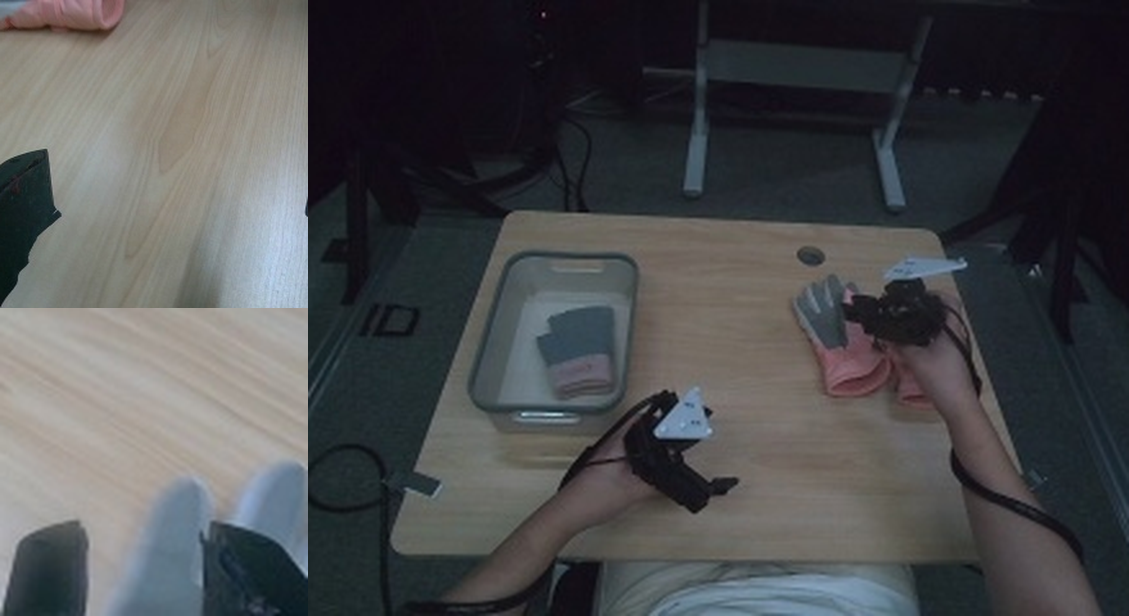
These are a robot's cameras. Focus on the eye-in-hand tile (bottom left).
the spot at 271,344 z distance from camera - 14 inches
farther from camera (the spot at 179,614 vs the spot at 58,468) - the spot at 58,468
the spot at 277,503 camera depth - 10 inches
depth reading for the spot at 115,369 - 13 inches
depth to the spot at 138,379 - 13 inches
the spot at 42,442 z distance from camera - 11 inches
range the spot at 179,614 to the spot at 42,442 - 4 inches
